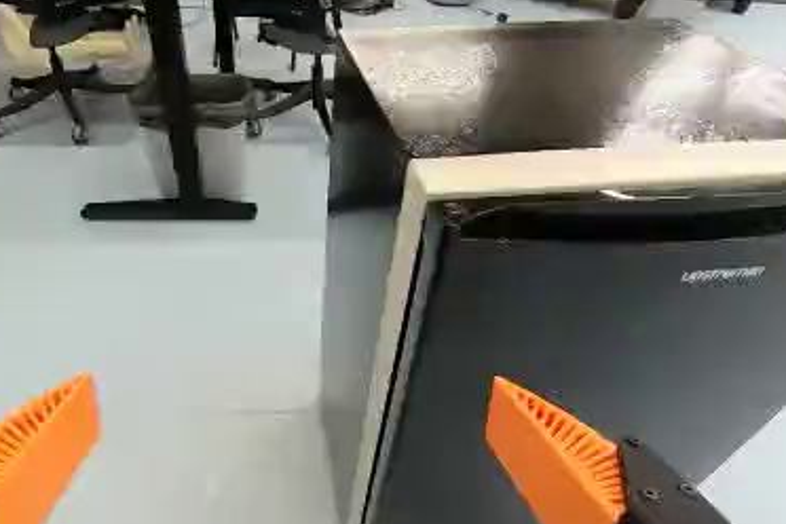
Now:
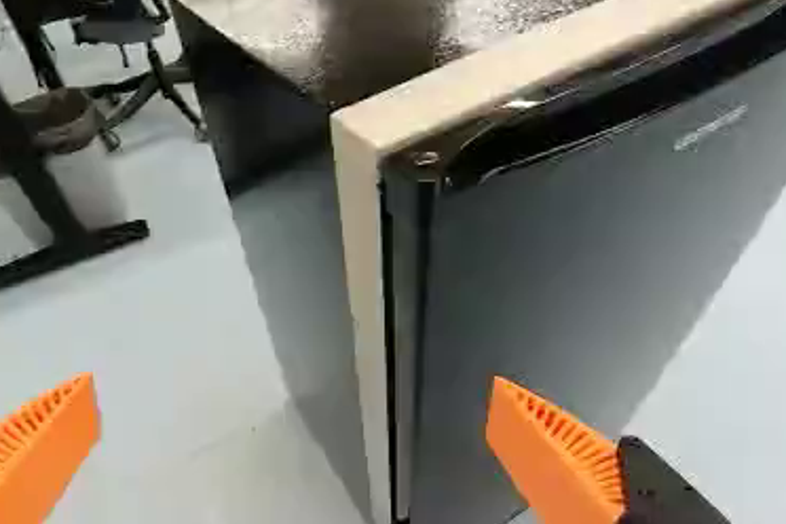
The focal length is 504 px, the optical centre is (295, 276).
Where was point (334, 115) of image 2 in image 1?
[412, 161]
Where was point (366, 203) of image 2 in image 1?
[411, 234]
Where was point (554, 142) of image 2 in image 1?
[563, 233]
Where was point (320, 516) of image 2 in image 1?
[303, 507]
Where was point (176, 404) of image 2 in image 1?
[222, 365]
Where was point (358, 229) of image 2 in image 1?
[403, 251]
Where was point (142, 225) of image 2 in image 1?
[252, 207]
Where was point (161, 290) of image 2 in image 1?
[247, 268]
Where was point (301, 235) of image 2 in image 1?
[367, 248]
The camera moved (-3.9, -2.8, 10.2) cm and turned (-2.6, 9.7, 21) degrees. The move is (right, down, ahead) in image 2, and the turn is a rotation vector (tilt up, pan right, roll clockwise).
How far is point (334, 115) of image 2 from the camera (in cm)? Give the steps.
In image 1: (412, 161)
Lens distortion: small
Corrected for the turn = (412, 161) rotated by (2.6, -9.7, -21) degrees = (275, 120)
Parallax in x = 275 − 334 = -59 px
Pixels from centre = 275 − 295 = -20 px
Depth = (focal length × move right − pixels from centre × move ahead) ÷ parallax = (504 × (-3.9) − (-20) × 10.2) ÷ (-59) = (-1965.6 − (-204)) ÷ (-59) = -1761.6 ÷ (-59) = 29.9 cm
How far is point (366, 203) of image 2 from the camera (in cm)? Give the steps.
In image 1: (411, 234)
Lens distortion: small
Corrected for the turn = (411, 234) rotated by (2.6, -9.7, -21) degrees = (300, 189)
Parallax in x = 300 − 366 = -66 px
Pixels from centre = 300 − 295 = 5 px
Depth = (focal length × move right − pixels from centre × move ahead) ÷ parallax = (504 × (-3.9) − 5 × 10.2) ÷ (-66) = (-1965.6 − 51) ÷ (-66) = -2016.6 ÷ (-66) = 30.6 cm
